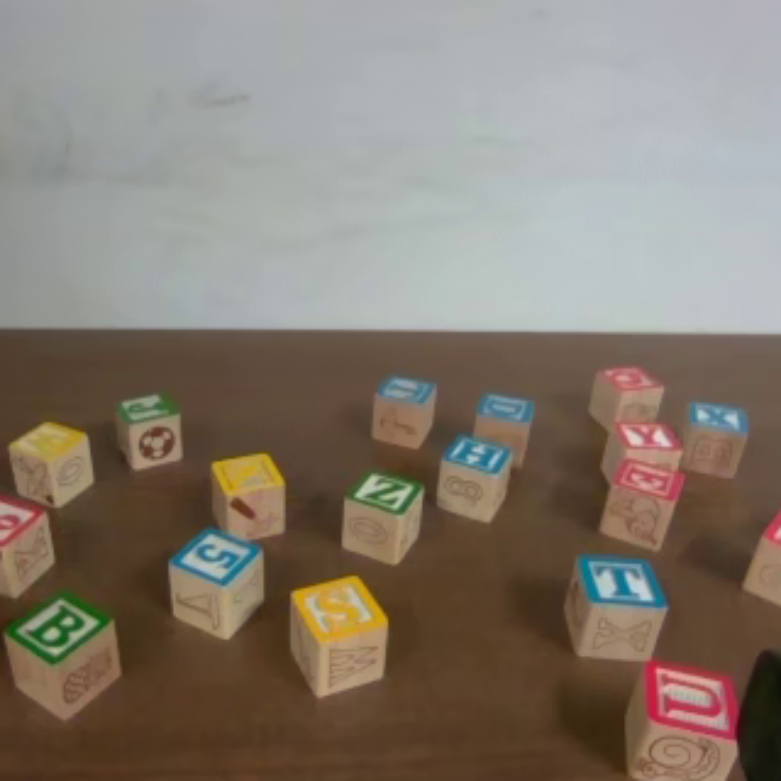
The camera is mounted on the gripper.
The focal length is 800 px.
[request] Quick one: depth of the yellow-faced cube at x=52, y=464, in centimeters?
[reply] 41.0 cm.
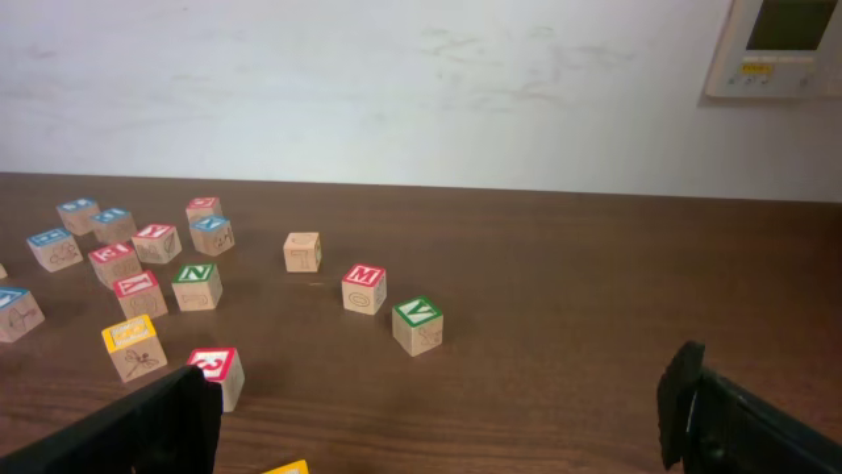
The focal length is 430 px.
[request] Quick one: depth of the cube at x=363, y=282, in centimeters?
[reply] 37.0 cm.
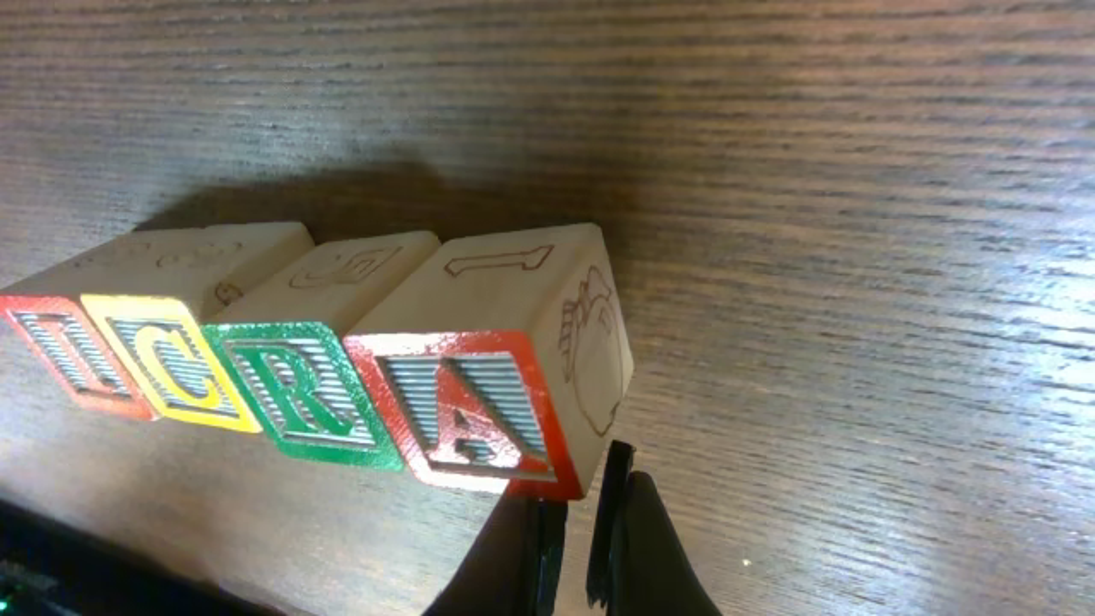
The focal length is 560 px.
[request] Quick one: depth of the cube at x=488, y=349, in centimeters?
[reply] 6.8 cm.
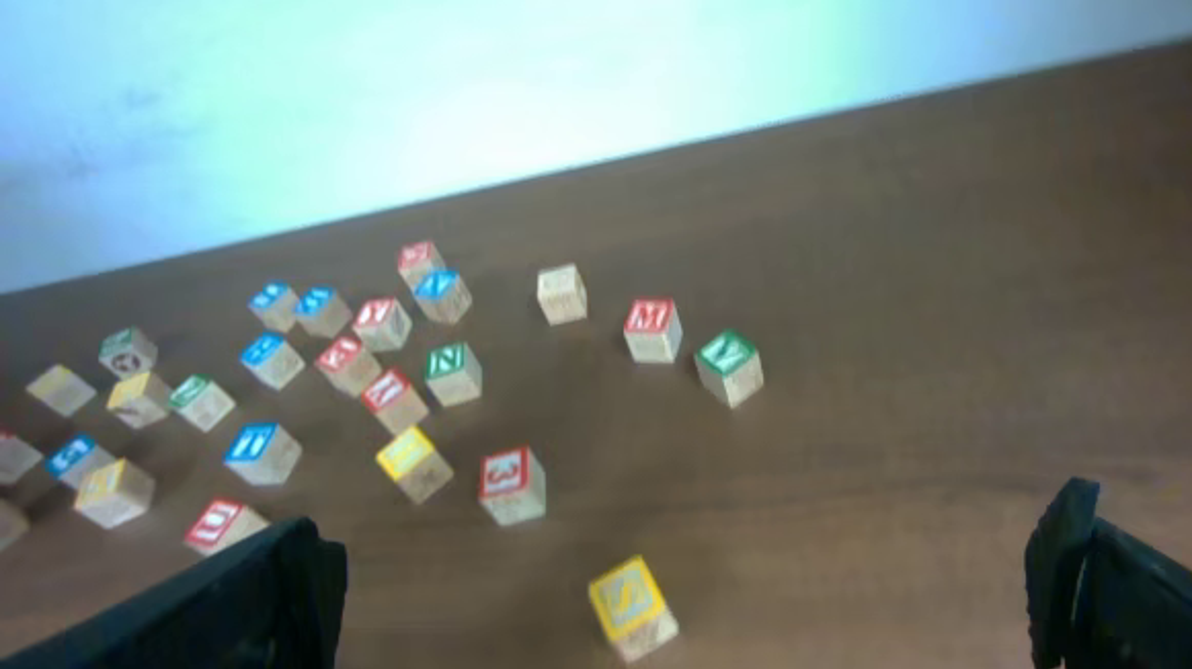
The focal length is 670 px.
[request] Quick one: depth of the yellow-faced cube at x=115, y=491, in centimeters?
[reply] 46.9 cm.
